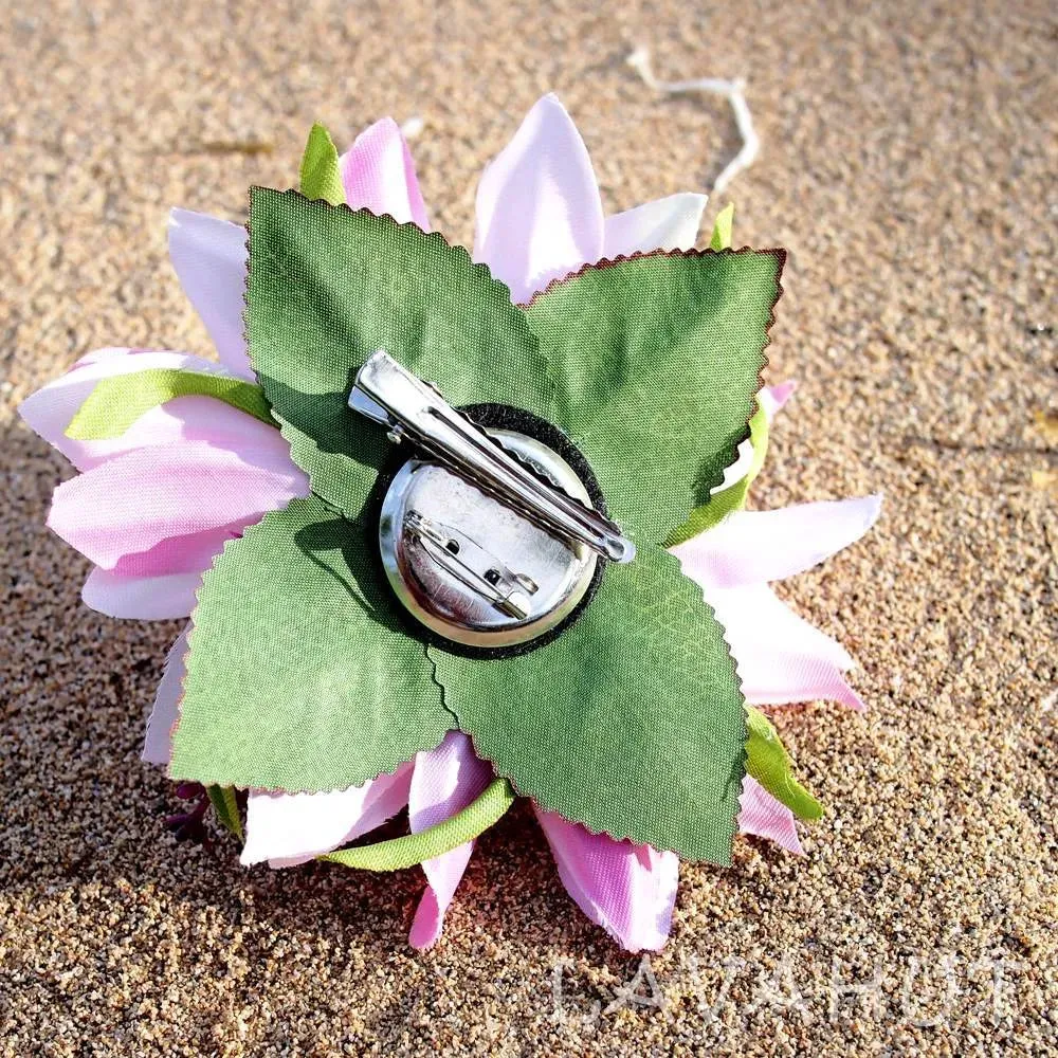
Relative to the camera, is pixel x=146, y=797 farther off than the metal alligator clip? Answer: yes
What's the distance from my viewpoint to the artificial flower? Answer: 28.9 cm
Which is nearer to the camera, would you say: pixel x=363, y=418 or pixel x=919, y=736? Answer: pixel x=363, y=418
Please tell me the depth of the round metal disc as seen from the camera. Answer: 28.3 cm
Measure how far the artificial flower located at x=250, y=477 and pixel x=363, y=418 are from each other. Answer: 1.9 cm
